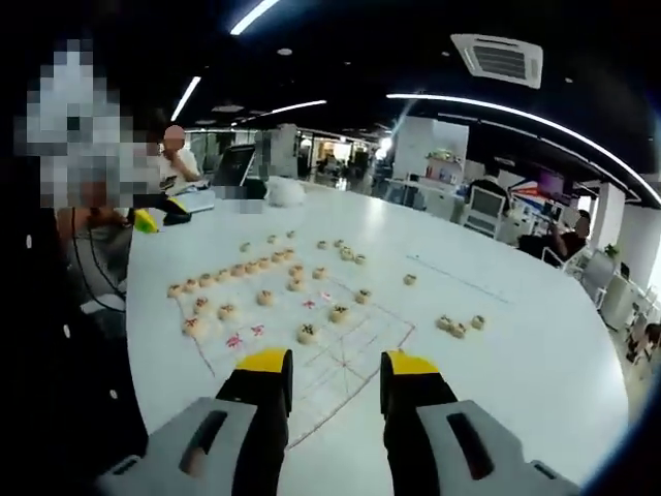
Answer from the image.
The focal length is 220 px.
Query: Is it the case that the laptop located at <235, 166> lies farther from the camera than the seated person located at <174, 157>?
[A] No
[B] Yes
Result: A
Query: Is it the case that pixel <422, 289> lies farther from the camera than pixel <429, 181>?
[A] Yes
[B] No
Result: B
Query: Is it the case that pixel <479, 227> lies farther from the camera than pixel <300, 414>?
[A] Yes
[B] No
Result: A
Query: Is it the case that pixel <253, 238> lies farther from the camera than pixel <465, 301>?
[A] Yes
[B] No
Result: A
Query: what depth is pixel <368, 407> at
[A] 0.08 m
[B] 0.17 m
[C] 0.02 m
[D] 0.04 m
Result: B
